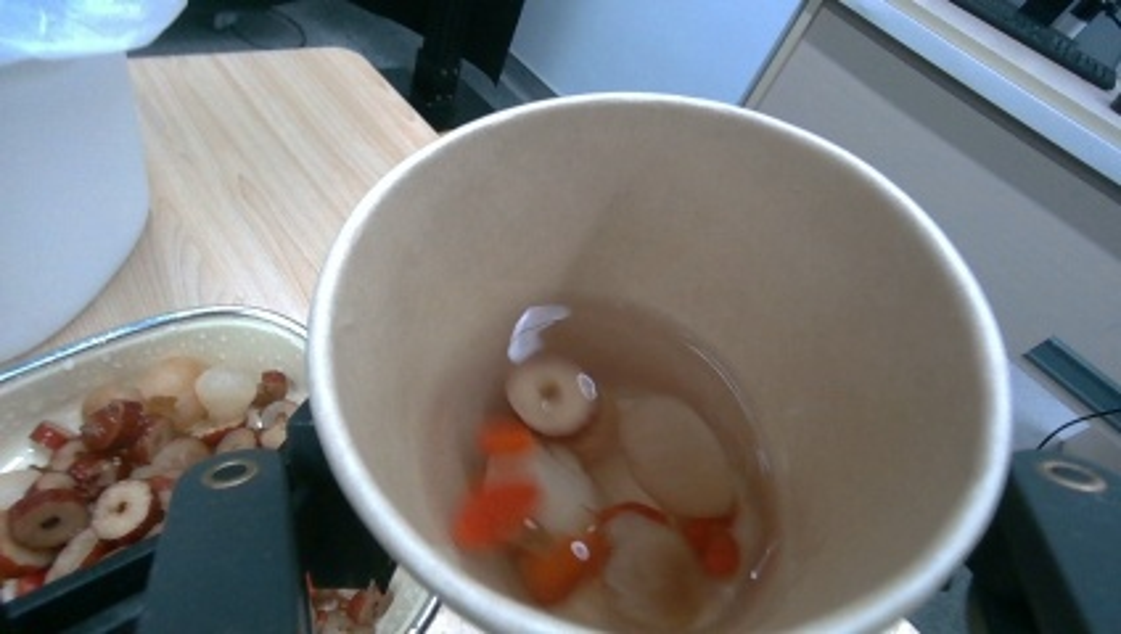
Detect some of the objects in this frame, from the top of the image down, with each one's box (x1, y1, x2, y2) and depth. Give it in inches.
1. white plastic container: [0, 53, 148, 362], 10.9 in
2. metal food tray: [0, 306, 439, 631], 7.1 in
3. sliced red date: [251, 370, 288, 409], 8.3 in
4. sliced red date: [79, 399, 143, 452], 6.9 in
5. sliced red date: [29, 420, 74, 452], 7.0 in
6. sliced red date: [90, 481, 164, 544], 6.0 in
7. sliced red date: [8, 489, 90, 549], 6.2 in
8. sliced red date: [45, 528, 111, 581], 6.0 in

